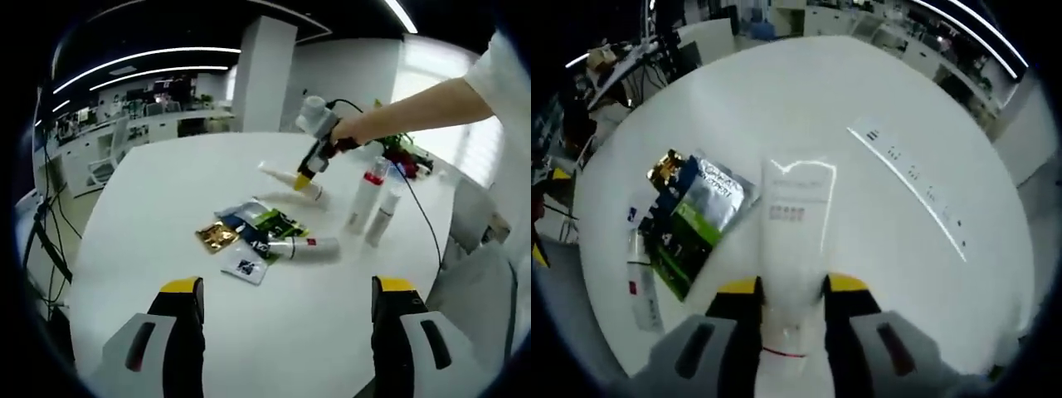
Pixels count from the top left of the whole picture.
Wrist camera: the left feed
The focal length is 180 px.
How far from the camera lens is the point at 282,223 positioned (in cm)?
34.9

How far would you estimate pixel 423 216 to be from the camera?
1.559 ft

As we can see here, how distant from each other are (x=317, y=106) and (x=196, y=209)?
0.317 metres

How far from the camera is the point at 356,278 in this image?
256 mm

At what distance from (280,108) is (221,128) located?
1.352 metres

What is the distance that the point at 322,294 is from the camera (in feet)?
0.742

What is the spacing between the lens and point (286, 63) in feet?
7.178

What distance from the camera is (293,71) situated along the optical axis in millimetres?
2834

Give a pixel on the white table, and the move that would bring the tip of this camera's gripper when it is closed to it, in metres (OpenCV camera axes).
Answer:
(165, 216), offset (-0.243, -0.026, 0.185)

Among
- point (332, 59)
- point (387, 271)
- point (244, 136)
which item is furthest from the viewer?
point (332, 59)

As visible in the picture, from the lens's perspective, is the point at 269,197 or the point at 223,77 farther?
the point at 223,77

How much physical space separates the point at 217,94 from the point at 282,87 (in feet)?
11.411

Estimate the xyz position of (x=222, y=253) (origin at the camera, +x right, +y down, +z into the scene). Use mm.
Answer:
(-96, 80, 263)

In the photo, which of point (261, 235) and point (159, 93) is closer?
point (261, 235)

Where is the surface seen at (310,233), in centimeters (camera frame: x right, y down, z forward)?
(5.5, 5.7, 33.9)

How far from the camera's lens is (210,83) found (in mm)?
4344

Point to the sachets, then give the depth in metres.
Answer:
(249, 232), 0.310 metres

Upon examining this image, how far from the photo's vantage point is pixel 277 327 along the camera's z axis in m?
0.178

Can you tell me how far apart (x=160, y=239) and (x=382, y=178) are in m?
0.427
